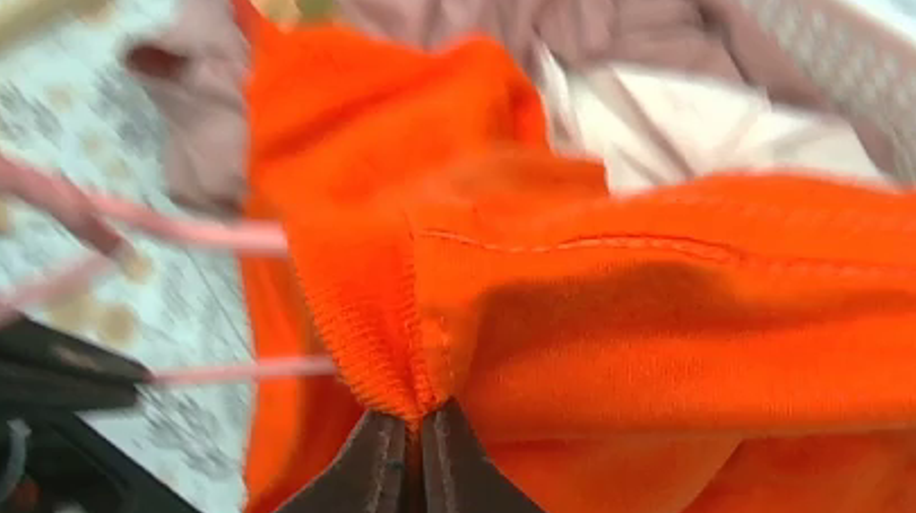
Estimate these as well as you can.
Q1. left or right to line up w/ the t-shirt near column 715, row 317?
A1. Right.

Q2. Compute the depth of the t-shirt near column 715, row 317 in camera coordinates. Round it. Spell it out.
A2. Seventeen centimetres.

